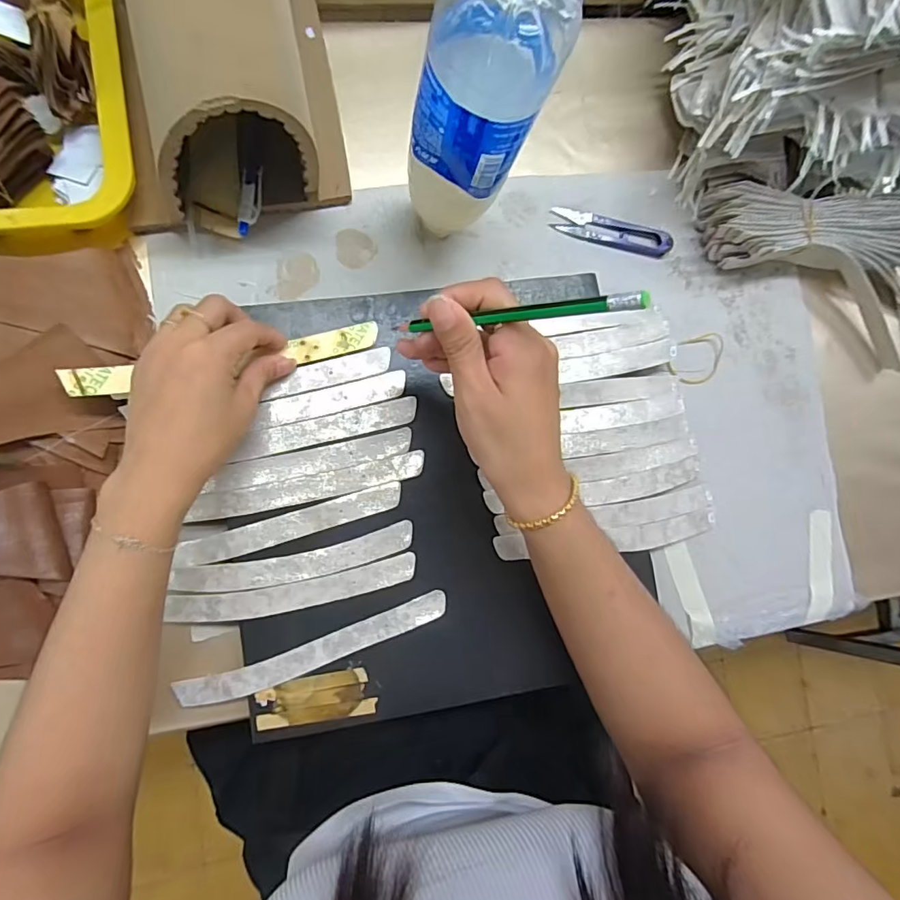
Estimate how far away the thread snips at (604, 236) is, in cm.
42.4
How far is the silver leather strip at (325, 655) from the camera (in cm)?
35.6
